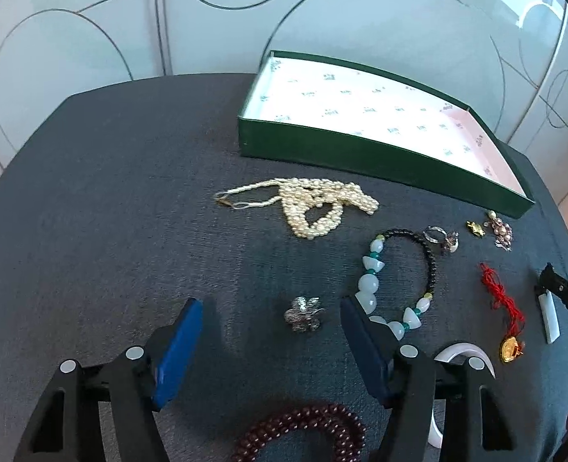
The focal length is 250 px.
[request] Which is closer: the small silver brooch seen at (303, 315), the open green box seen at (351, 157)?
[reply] The small silver brooch.
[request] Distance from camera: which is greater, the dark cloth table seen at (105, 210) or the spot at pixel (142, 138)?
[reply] The spot at pixel (142, 138).
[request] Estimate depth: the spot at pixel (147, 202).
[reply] About 0.161 m.
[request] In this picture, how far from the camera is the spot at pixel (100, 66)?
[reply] About 0.282 m.
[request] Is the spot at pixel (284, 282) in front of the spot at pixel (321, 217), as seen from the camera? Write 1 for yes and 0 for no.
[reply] 1
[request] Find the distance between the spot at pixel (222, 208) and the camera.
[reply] About 0.164 m.
